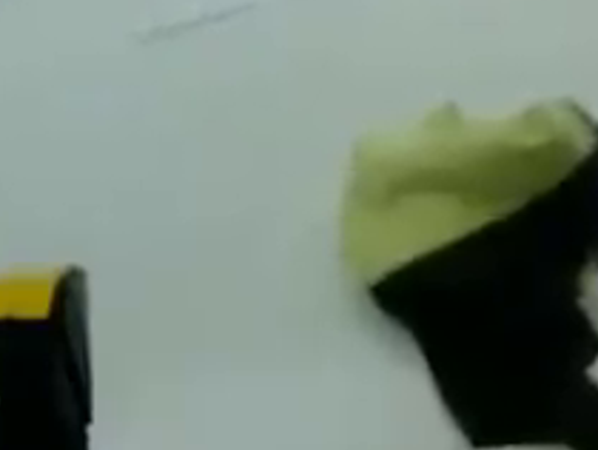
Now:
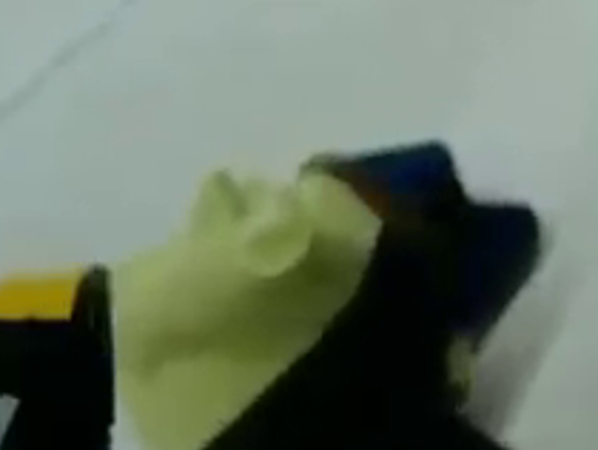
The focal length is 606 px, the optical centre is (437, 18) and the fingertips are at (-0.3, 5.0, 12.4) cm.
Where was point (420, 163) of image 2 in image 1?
out of view
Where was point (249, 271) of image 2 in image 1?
[508, 141]
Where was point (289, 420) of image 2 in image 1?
[475, 260]
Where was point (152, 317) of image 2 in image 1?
[402, 163]
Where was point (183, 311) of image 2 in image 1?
[443, 158]
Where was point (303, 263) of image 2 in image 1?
[544, 145]
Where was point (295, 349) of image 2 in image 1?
[504, 208]
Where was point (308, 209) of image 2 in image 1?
[553, 116]
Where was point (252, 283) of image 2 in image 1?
[507, 147]
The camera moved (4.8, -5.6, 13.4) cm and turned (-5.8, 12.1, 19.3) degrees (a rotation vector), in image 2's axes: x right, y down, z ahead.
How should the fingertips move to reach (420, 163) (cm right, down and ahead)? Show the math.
In image 1: out of view, so can't triangulate
Depth: about 27.3 cm
Right of the camera: about -0.8 cm
Down from the camera: about 6.7 cm
Offset = (right, down, depth) - fingertips = (-0.8, 6.7, 27.3) - (-0.3, 5.0, 12.4) = (-0.5, 1.7, 14.9) cm
Is that point where the fingertips would close? no
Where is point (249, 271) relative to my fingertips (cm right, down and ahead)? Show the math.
In image 1: (508, 141)
Lens distortion: too large to triangulate
Depth: about 17.9 cm
Right of the camera: about -6.1 cm
Down from the camera: about 8.3 cm
Offset = (right, down, depth) - fingertips = (-6.1, 8.3, 17.9) - (-0.3, 5.0, 12.4) = (-5.8, 3.3, 5.5) cm
Is that point where the fingertips would close? no
